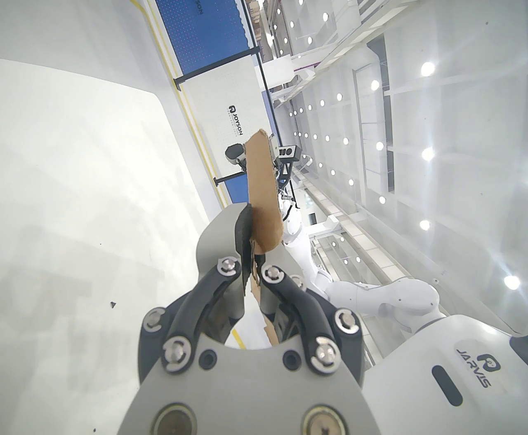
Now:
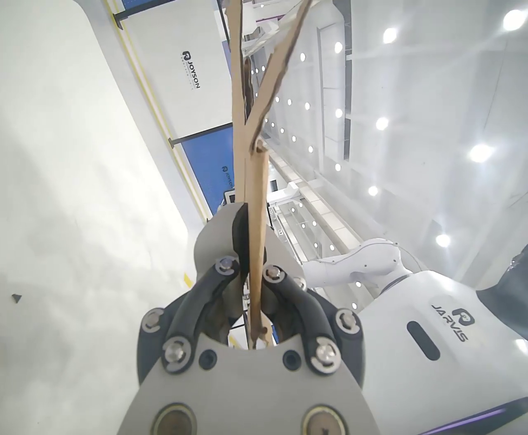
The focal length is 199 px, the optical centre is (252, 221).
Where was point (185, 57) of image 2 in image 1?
[231, 111]
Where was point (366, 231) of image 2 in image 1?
[420, 271]
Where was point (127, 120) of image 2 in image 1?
[183, 174]
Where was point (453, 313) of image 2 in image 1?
[478, 358]
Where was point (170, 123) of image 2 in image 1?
[215, 165]
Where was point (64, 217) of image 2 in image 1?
[139, 249]
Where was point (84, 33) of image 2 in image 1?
[156, 114]
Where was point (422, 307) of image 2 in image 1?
[447, 351]
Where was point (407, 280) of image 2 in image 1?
[437, 323]
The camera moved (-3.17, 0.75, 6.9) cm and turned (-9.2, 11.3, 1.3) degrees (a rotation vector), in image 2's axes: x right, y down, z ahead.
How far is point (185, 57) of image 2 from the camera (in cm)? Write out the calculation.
Match in image 1: (231, 111)
Lens distortion: too large to triangulate
Depth ≈ 225.0 cm
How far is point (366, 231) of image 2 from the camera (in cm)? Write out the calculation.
Match in image 1: (420, 271)
Lens distortion: too large to triangulate
Depth ≈ 520.8 cm
